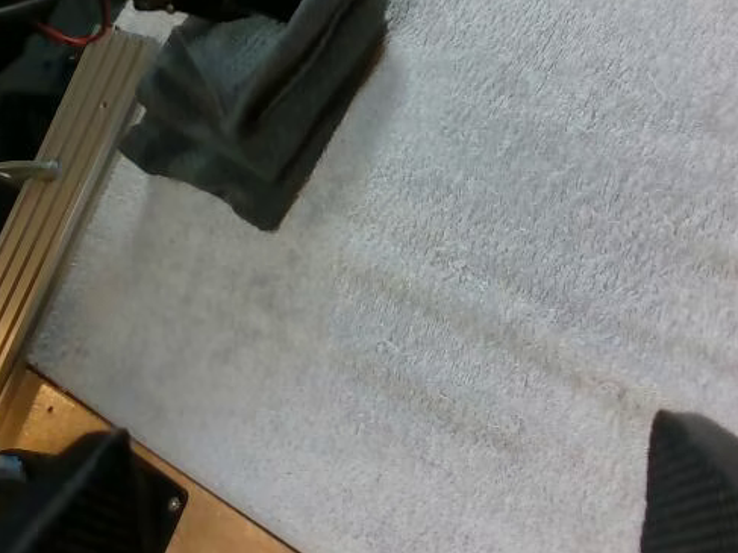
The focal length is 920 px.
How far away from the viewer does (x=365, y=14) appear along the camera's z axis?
557mm

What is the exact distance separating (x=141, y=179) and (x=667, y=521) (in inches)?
23.83

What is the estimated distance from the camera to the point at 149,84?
606 mm

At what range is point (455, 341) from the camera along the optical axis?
486 millimetres

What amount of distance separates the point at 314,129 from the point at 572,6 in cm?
17.0

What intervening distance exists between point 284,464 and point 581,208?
0.720 ft

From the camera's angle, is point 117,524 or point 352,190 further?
point 352,190

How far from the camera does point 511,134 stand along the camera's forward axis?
500 millimetres

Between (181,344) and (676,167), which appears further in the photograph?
(181,344)

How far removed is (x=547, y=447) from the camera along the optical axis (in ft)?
1.45

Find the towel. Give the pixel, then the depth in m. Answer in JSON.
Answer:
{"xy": [261, 100], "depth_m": 0.544}

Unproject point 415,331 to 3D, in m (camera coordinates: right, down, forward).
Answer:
(0.026, 0.030, 0.502)

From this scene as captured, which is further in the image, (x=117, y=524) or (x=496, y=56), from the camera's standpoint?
(x=496, y=56)

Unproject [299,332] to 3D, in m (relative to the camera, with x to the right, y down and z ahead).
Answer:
(-0.042, 0.034, 0.549)

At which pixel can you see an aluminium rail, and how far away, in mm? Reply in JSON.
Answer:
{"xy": [34, 237], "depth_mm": 712}

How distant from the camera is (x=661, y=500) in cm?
11.2

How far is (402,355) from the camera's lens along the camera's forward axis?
0.50 m

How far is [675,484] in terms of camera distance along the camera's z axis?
108 mm

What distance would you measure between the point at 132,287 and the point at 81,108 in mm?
175
